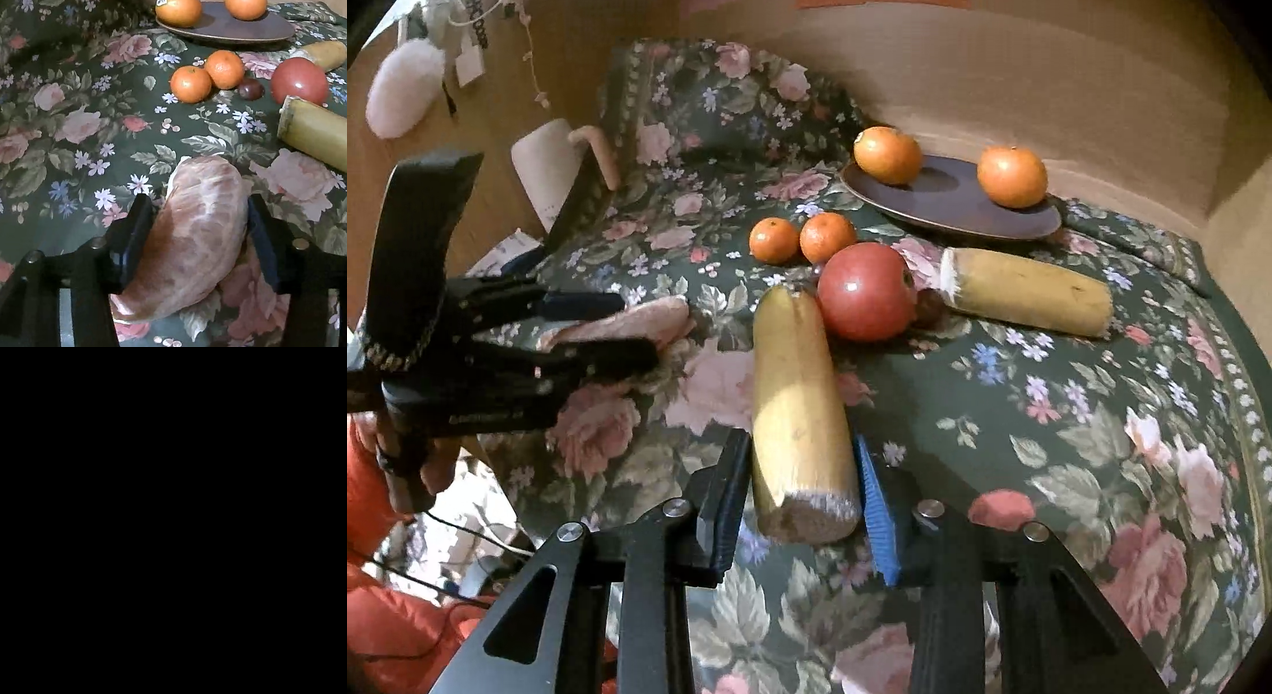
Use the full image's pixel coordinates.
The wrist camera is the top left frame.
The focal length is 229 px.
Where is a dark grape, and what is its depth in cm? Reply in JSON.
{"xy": [250, 89], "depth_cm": 19.2}
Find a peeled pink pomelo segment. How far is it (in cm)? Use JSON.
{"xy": [195, 229], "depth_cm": 9.9}
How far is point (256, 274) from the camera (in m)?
0.10
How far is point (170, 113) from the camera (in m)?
0.18
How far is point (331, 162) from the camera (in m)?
0.14
